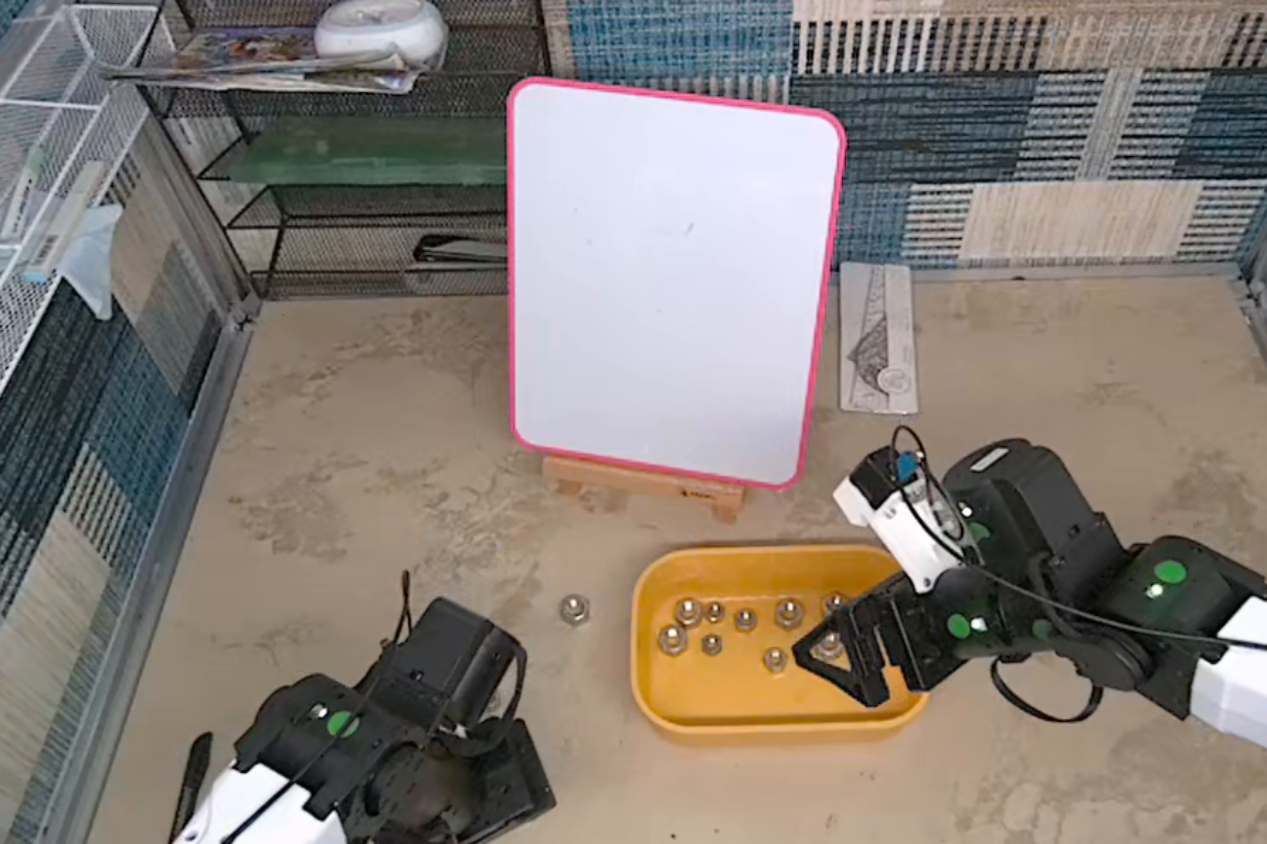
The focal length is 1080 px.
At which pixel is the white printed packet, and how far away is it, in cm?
(877, 295), 120.4 cm
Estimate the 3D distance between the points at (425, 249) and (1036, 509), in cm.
74.2
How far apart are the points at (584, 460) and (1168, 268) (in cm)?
73.8
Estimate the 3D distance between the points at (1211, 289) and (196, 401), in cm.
115.0
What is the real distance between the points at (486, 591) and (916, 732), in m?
0.395
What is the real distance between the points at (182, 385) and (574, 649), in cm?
54.9
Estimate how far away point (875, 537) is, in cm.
69.8
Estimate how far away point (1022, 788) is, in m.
0.874
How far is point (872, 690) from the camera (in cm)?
67.2
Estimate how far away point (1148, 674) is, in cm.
54.8
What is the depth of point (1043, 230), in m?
1.233
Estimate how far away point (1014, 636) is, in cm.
63.8
